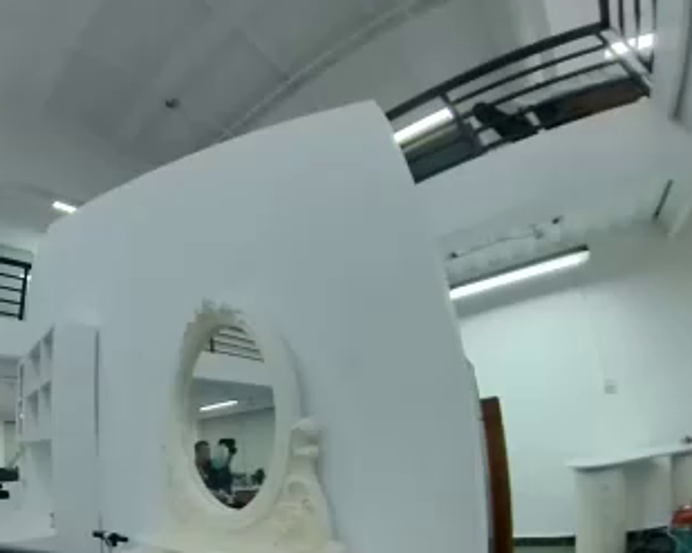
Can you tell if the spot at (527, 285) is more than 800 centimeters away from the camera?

No.

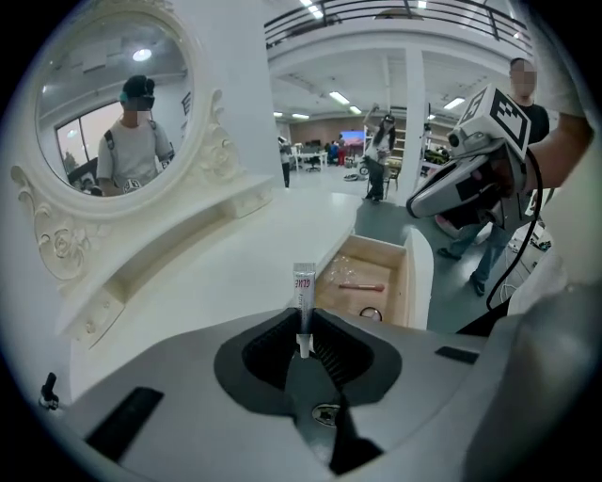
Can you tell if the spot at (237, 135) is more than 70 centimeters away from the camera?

No.

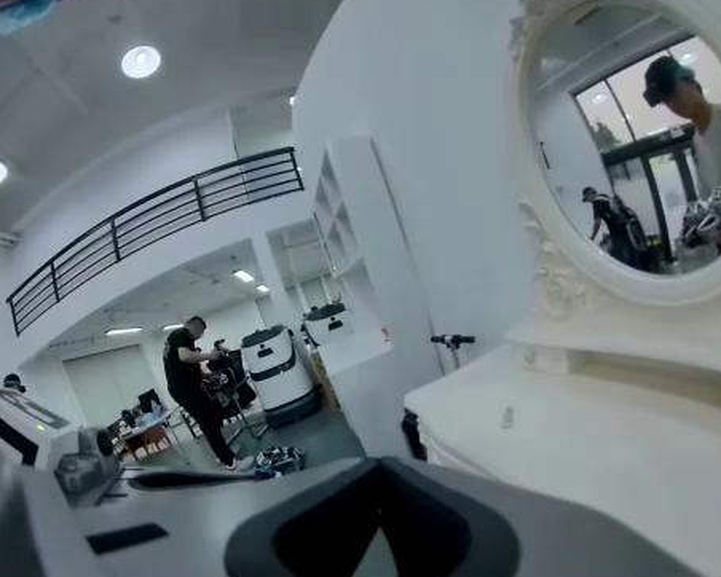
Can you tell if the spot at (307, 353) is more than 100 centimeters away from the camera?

Yes.

